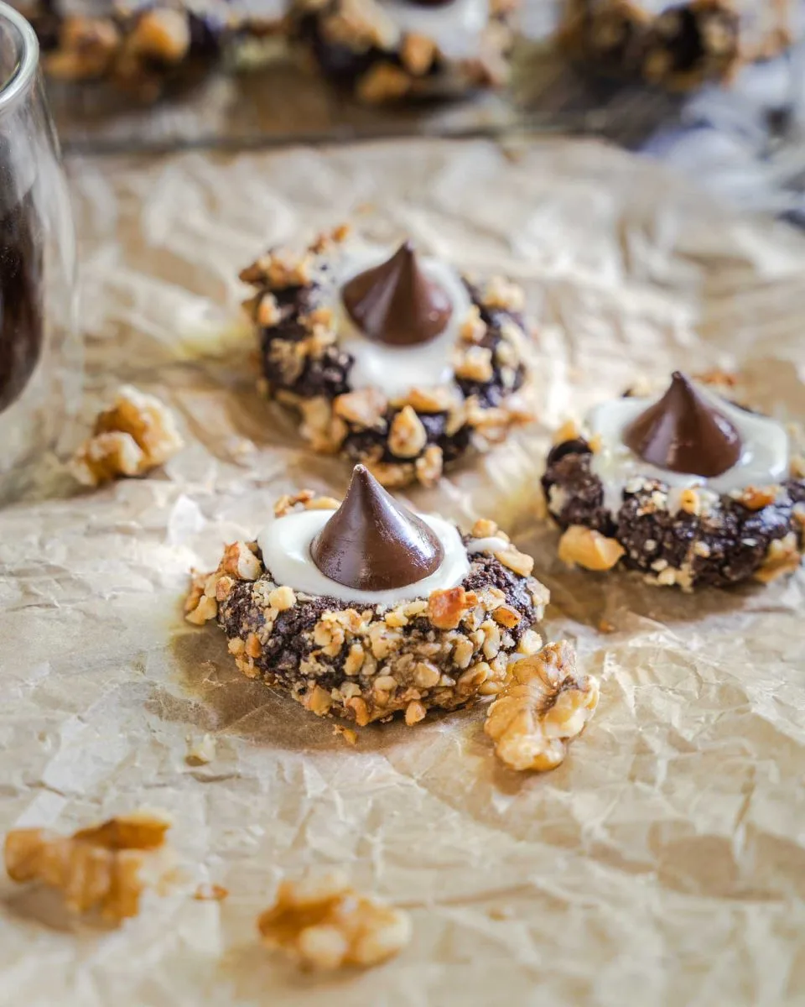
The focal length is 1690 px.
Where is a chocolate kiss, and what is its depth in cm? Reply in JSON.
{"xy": [374, 540], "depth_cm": 28.5}
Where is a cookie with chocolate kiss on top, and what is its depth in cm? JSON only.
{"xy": [372, 604], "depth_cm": 28.5}
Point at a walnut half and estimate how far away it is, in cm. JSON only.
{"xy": [332, 923], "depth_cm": 25.1}
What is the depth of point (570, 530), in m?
0.32
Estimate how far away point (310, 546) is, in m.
0.29
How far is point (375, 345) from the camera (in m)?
0.34
